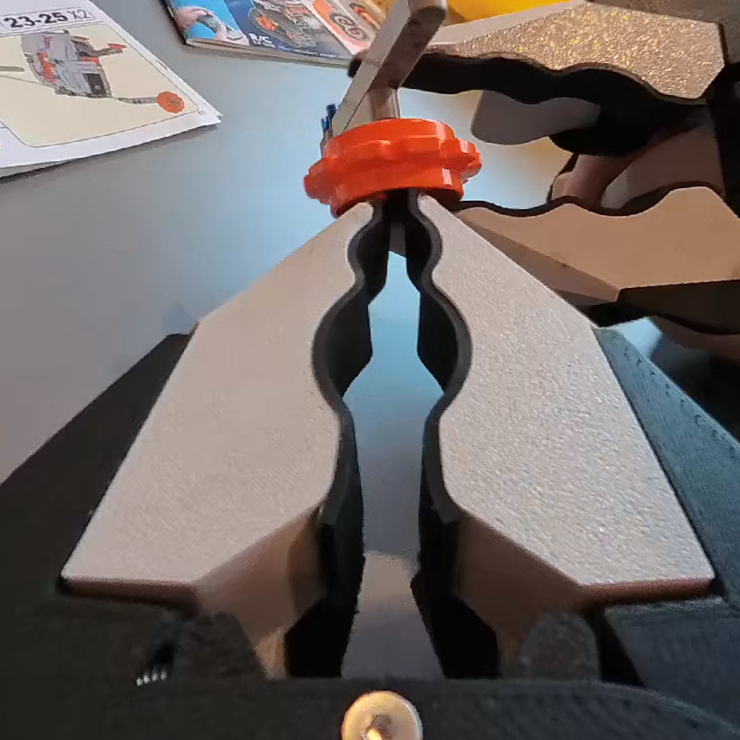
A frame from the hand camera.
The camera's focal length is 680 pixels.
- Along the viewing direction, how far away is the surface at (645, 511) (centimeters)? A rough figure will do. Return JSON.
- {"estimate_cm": 7}
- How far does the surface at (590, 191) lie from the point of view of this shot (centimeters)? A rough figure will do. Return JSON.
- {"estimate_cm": 22}
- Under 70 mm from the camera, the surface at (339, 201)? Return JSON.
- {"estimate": false}
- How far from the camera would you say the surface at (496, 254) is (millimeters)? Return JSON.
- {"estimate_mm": 110}
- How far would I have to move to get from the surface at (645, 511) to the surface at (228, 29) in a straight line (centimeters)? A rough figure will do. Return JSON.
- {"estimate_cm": 37}
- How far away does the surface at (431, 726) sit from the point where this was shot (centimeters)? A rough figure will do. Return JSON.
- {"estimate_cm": 6}
